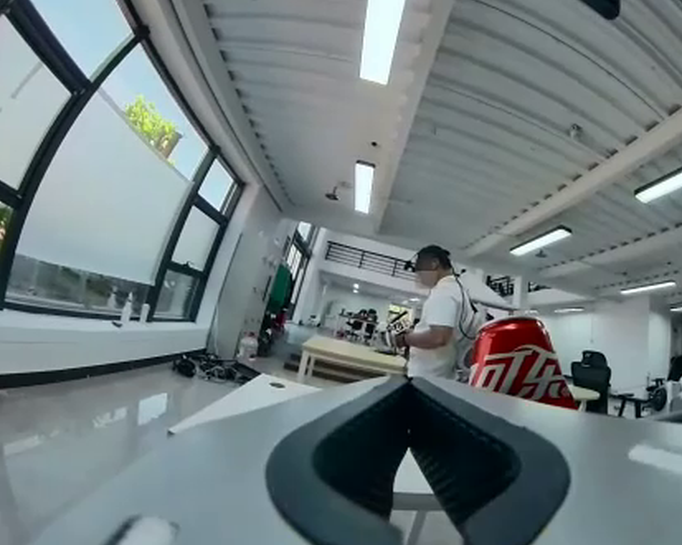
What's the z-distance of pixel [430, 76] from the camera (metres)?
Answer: 1.413 m
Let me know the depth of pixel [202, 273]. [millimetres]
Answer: 3362 mm
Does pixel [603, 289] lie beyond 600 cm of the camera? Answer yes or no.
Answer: no
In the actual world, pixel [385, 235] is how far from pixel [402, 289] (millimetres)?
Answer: 1096 mm
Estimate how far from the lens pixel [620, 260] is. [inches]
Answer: 94.5 in
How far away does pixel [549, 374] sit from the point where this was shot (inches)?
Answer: 5.2 in
